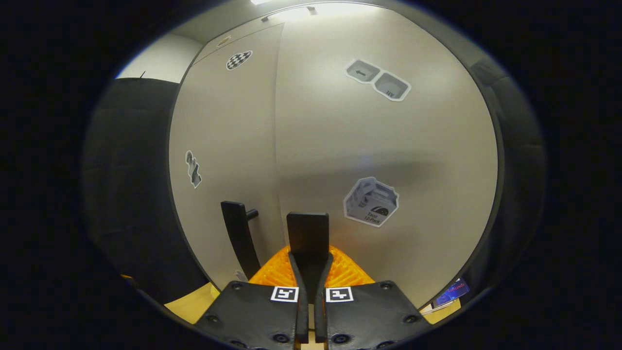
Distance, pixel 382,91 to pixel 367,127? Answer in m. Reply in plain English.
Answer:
The direct distance between pixel 382,91 and pixel 367,127 works out to 0.046 meters.
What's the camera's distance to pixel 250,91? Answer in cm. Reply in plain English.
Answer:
The distance between the lens and pixel 250,91 is 15.5 centimeters.
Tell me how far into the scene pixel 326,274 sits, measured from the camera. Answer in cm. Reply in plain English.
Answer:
Pixel 326,274 has a depth from the camera of 8.6 centimeters.
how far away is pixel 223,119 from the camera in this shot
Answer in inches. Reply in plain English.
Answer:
Pixel 223,119 has a depth from the camera of 6.8 inches.
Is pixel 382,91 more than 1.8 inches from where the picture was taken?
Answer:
Yes.
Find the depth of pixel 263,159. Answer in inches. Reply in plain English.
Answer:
From where the picture was taken, pixel 263,159 is about 6.3 inches away.
